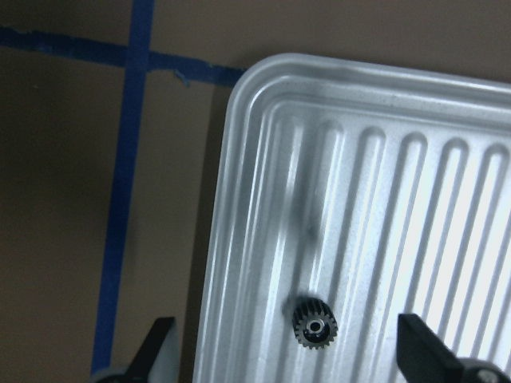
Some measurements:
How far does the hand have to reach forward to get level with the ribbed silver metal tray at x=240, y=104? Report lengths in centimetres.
Close to 1.5 cm.
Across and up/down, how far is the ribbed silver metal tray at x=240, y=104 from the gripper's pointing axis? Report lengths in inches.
The sideways and vertical offset from the gripper's axis to the ribbed silver metal tray at x=240, y=104 is 0.8 in to the left and 3.8 in up.
